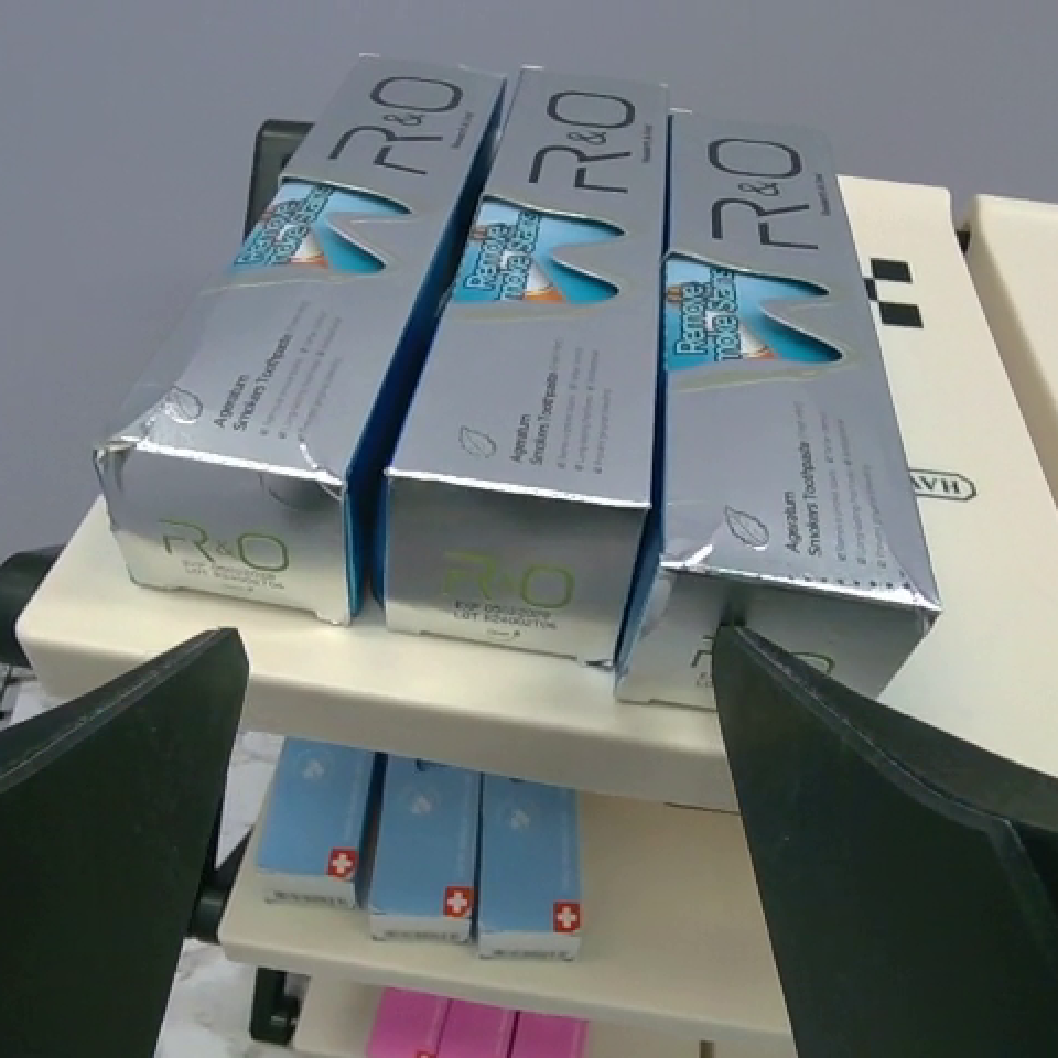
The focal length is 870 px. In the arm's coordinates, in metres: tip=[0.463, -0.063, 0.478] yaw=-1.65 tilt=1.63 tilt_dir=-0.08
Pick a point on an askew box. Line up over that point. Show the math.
Askew box: at (523, 463)
Where the gripper would land: (465, 712)
Gap right in the image ≈ 0.008 m
Gap up in the image ≈ 0.027 m
Image right, in the arm's axes = (cos(yaw), sin(yaw)) = (cos(-1.65), sin(-1.65)) = (-0.079, -0.997)
Image up, in the arm's axes = (-sin(yaw), cos(yaw)) = (0.997, -0.079)
Move = gap right · image right + gap up · image up = 0.008 · (-0.079, -0.997) + 0.027 · (0.997, -0.079) = (0.026, -0.010) m
New position = tip + move = (0.463, -0.063) + (0.026, -0.010) = (0.489, -0.073) m
Length of the move = √(0.026² + (-0.010)²) = 0.028 m
Lined up already (within 0.02 m)? 0.028 ≥ 0.02, so no
